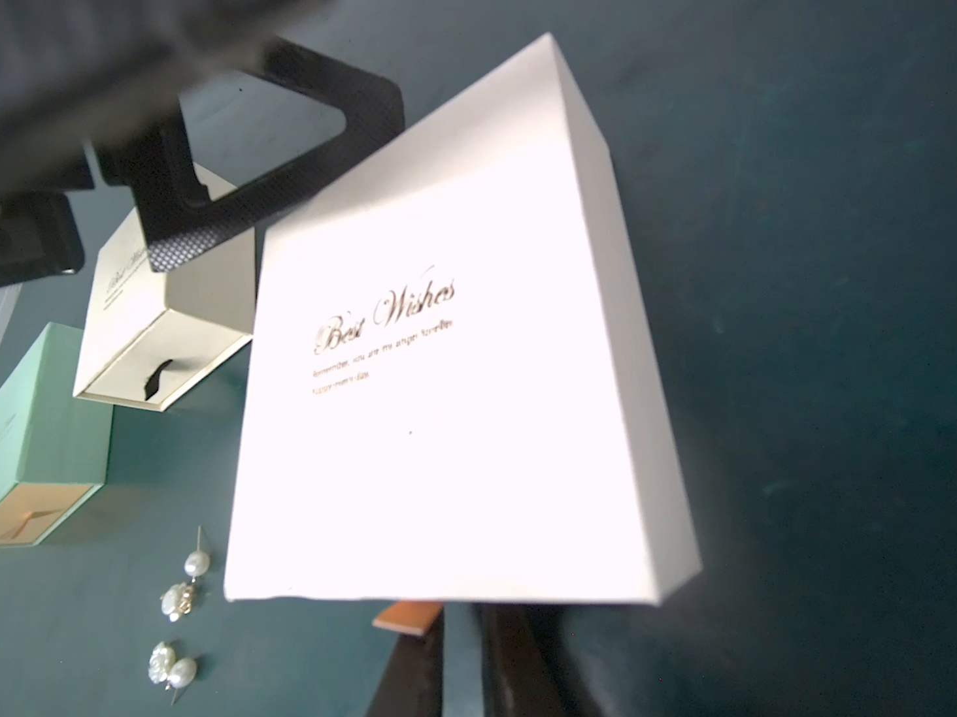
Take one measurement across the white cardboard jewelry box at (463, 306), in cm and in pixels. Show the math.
Actual size ≈ 10.0 cm
Edge pixels: (462, 599), (465, 91)
Apparent size = √((465 − 462)² + (599 − 91)²) = 508 px
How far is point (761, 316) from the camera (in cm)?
8.8
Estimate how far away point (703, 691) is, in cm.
7.7
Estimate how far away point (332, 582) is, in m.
0.083
